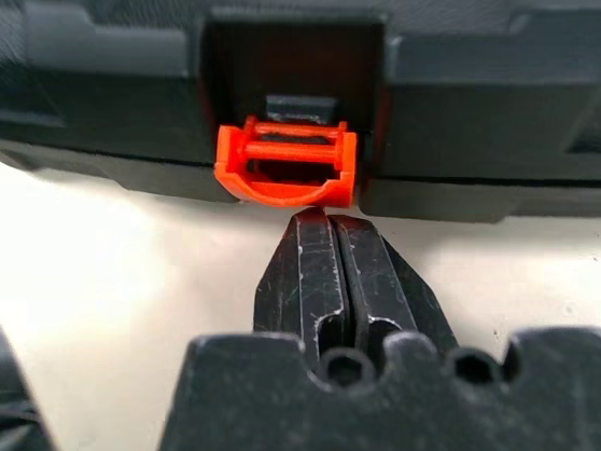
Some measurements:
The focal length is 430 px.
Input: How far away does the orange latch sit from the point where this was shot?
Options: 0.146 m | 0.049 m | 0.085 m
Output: 0.085 m
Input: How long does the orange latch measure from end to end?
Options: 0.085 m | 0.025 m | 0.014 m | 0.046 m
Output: 0.025 m
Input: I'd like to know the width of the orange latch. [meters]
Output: 0.016 m
